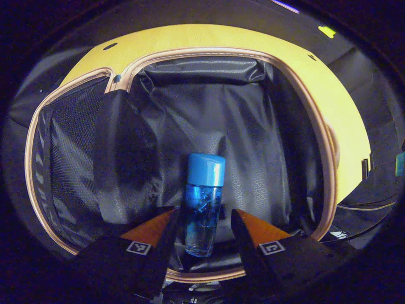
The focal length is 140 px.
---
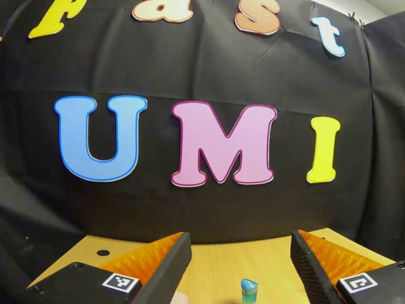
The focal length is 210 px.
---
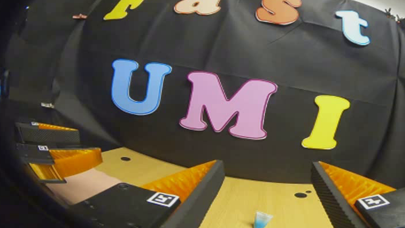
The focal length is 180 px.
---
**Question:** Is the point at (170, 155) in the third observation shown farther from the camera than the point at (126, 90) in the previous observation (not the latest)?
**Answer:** Yes.

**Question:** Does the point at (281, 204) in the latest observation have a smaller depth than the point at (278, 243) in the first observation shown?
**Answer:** No.

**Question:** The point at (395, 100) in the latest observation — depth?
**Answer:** 43.4 cm.

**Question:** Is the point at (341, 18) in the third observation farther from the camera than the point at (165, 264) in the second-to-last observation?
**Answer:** Yes.

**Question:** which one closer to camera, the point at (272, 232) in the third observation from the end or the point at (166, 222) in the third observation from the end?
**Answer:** The point at (272, 232) in the third observation from the end.

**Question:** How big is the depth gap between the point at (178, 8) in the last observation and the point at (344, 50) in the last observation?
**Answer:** 17.9 cm.

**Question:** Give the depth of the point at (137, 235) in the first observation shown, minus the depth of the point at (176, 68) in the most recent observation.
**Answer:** -66.0 cm.

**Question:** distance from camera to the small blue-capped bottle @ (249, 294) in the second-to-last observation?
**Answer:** 34.5 cm.

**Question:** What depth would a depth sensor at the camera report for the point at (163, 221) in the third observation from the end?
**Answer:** 11.1 cm.

